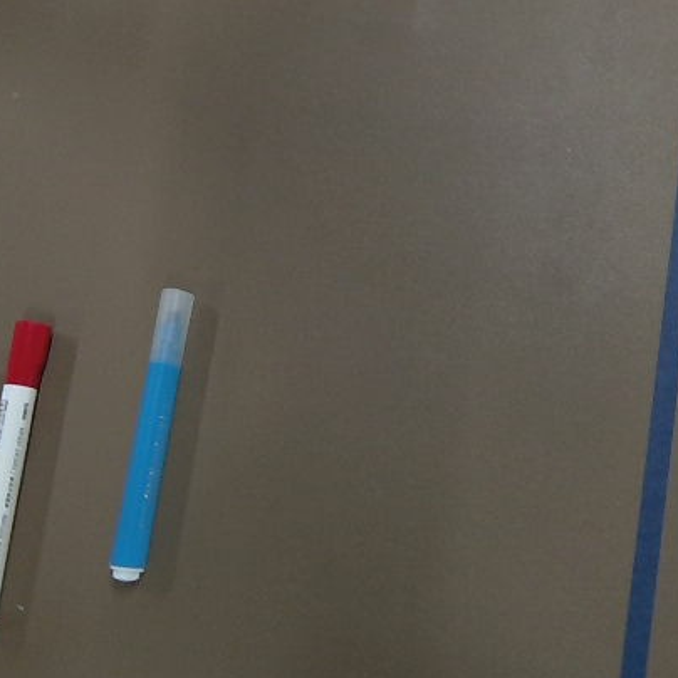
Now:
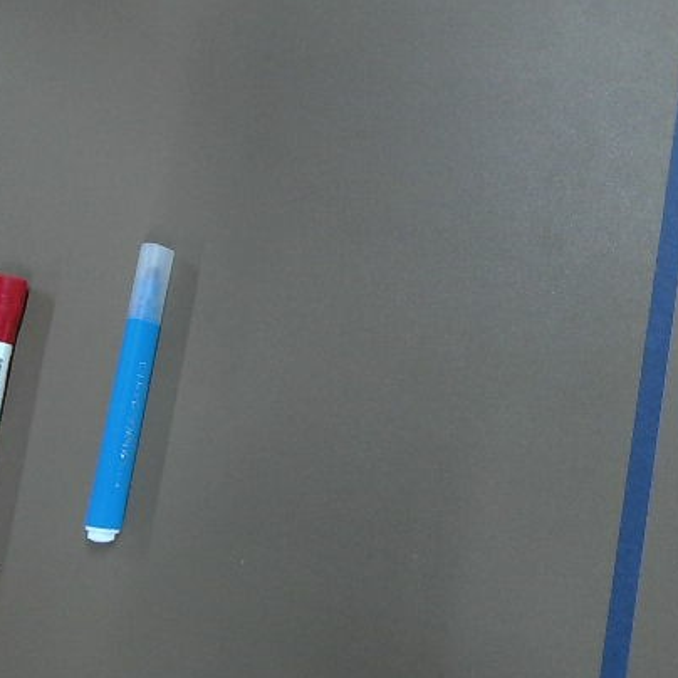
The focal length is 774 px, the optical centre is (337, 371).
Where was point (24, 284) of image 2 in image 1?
[48, 329]
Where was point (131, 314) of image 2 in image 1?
[153, 358]
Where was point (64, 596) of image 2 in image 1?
[90, 635]
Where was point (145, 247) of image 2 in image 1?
[165, 292]
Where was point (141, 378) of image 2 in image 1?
[164, 419]
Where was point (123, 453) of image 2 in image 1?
[147, 494]
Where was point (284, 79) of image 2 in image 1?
[298, 126]
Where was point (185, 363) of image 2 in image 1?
[206, 403]
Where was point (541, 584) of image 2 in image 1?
[559, 618]
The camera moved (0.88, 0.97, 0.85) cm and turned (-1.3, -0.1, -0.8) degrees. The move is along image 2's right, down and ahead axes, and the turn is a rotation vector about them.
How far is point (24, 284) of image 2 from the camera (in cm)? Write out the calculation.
In image 1: (48, 329)
Lens distortion: small
With the camera's turn undone = (48, 329) rotated by (1.3, 0.1, 0.8) degrees = (50, 307)
Disparity in x = 50 - 24 = 26 px
Pixels from centre = 50 - 337 = -287 px
Depth = (focal length * move right - pixels from centre * move ahead) / disparity = (774 * 0.88 - (-287) * 0.85) / 26 = (681.12 - (-243.95)) / 26 = 925.07 / 26 = 35.6 cm
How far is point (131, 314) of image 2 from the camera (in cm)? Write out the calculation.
In image 1: (153, 358)
Lens distortion: small
With the camera's turn undone = (153, 358) rotated by (1.3, 0.1, 0.8) degrees = (155, 338)
Disparity in x = 155 - 131 = 24 px
Pixels from centre = 155 - 337 = -182 px
Depth = (focal length * move right - pixels from centre * move ahead) / disparity = (774 * 0.88 - (-182) * 0.85) / 24 = (681.12 - (-154.7)) / 24 = 835.82 / 24 = 34.8 cm
